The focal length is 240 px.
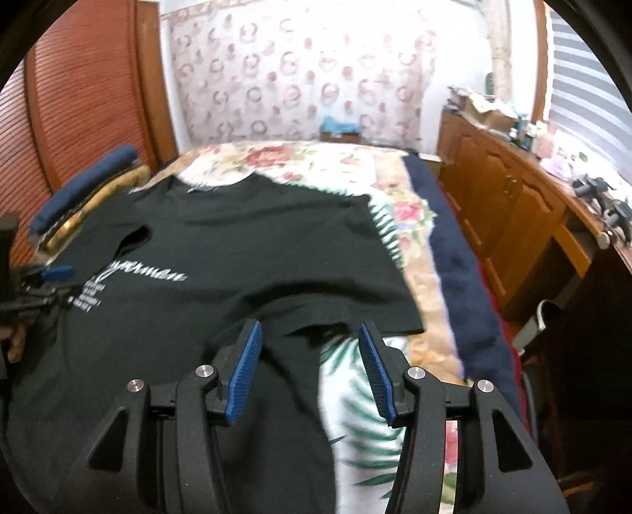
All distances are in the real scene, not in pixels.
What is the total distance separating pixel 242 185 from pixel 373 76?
1.854 meters

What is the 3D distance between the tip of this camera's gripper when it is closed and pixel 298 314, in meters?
0.047

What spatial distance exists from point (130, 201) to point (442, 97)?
2.234 meters

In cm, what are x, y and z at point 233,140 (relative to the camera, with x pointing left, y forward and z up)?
(70.7, 199.8, 112.9)

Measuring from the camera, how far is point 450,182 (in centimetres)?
161.6

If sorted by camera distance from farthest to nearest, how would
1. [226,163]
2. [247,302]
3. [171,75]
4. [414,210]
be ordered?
[171,75], [226,163], [414,210], [247,302]

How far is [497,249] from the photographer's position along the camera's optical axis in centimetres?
102.8

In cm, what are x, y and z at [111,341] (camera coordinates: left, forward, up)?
(18.9, 16.7, -7.6)

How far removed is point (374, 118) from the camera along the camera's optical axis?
5.627 feet

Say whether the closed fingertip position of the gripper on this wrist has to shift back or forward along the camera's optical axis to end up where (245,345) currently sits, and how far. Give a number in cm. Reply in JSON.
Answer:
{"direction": "back", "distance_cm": 3.7}

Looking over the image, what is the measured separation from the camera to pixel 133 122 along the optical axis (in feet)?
3.033

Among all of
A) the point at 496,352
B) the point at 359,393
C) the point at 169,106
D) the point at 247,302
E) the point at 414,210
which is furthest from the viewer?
the point at 169,106

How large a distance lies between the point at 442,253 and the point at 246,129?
197.8 cm

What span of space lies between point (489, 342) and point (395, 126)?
187.5cm

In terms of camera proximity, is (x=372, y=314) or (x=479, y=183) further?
(x=479, y=183)

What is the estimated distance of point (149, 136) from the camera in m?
1.088

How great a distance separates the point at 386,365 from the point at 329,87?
2111 mm

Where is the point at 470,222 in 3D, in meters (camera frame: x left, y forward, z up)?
(-1.064, 1.340, 0.258)

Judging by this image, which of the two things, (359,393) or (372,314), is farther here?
(372,314)

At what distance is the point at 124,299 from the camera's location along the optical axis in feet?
0.678

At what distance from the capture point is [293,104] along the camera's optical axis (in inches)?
68.58

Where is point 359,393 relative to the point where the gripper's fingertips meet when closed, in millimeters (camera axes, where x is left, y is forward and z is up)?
(-33, 16, -52)

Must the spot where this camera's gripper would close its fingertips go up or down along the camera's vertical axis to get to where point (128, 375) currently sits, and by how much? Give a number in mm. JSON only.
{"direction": "down", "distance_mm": 56}

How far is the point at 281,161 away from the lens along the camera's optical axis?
114.8 centimetres

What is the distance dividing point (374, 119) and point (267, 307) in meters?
2.043

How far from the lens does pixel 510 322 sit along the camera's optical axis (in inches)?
37.35

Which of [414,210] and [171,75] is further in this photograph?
[171,75]
